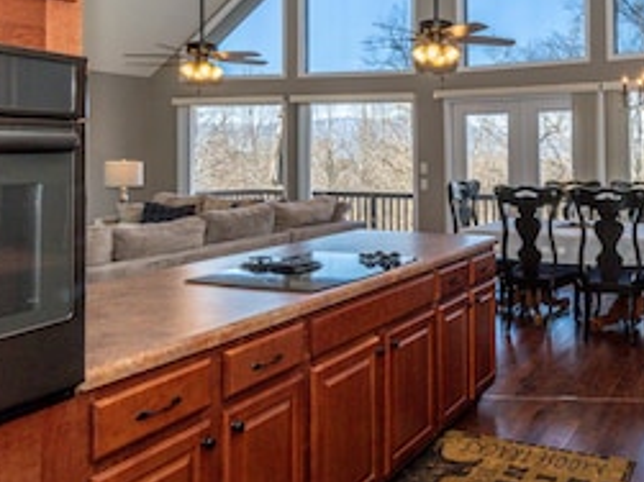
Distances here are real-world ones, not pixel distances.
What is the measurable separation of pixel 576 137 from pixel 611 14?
53.9 inches

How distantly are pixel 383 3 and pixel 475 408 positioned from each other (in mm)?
5931

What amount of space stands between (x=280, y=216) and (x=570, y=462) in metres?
3.18

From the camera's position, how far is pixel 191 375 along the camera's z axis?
1801 millimetres

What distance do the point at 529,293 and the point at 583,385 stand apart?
5.62ft

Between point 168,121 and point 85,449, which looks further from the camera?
point 168,121

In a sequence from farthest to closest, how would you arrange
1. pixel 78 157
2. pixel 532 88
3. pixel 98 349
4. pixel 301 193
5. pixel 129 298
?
pixel 301 193, pixel 532 88, pixel 129 298, pixel 98 349, pixel 78 157

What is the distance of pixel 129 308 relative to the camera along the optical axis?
2178 mm

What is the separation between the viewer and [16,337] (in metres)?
1.36

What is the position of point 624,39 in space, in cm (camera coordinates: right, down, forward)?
(320, -213, 632)

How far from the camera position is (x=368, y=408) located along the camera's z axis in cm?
249

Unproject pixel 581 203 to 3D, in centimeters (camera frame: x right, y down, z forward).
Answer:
(186, -26, 444)

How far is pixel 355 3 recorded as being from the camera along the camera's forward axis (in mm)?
8220

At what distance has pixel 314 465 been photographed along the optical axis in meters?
2.24

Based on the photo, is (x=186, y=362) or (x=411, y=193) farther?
(x=411, y=193)

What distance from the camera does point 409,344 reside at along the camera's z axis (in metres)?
2.73

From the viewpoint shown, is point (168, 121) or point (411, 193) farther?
point (168, 121)

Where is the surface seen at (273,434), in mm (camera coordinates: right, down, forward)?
(-107, 547, 2067)

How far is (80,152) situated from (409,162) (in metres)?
6.84

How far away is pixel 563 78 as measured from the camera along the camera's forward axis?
6.70m

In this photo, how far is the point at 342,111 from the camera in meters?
8.51

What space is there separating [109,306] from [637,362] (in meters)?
3.23

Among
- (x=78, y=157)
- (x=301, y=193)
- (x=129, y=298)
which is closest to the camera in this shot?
(x=78, y=157)
